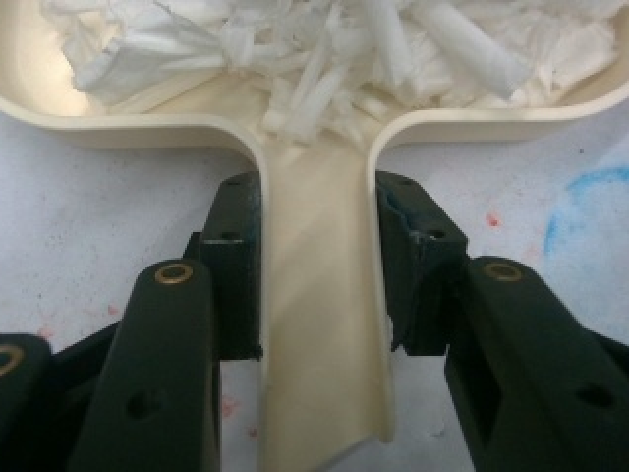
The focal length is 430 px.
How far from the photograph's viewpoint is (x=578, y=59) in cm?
10.5

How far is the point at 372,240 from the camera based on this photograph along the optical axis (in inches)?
3.67

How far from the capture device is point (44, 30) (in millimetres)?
108

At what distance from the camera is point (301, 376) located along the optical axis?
3.69 inches

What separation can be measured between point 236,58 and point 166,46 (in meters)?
0.016

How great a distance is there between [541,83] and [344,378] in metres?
0.084

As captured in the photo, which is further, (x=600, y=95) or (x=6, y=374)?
(x=600, y=95)

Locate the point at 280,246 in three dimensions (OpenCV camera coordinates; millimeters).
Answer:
(-8, 3, 99)

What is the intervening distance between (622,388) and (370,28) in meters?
0.082

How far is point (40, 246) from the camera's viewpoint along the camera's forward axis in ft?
0.371

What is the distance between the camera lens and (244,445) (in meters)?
0.106

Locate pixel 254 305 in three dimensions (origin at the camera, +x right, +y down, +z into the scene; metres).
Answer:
(-0.011, 0.012, 0.074)

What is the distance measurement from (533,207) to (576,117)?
2.9cm

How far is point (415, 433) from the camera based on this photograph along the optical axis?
0.354 ft

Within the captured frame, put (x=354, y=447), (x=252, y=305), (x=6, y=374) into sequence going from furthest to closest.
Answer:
1. (x=354, y=447)
2. (x=252, y=305)
3. (x=6, y=374)

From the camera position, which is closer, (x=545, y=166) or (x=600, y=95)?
(x=600, y=95)

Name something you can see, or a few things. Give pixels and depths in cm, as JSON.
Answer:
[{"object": "handle", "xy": [323, 325], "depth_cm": 9.6}]

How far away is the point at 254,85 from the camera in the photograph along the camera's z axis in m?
0.107
